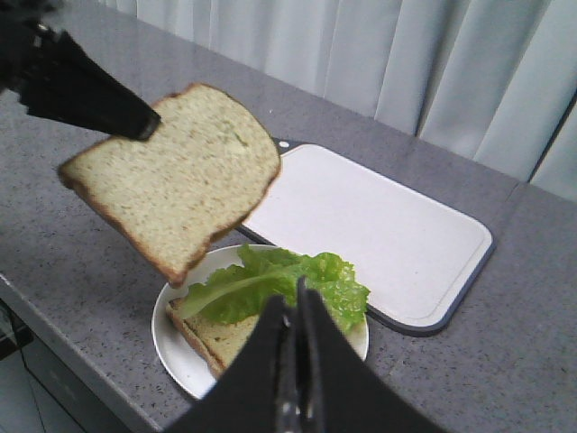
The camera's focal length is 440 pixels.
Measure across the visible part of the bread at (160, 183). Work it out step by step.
Actual span ≈ 13.5 cm
Edge pixels: (117, 229), (238, 102)
Apparent span = sqrt((238 - 117)^2 + (229 - 102)^2) = 175 px
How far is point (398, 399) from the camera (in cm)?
7.0
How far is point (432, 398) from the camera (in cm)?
36.6
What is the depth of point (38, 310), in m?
0.382
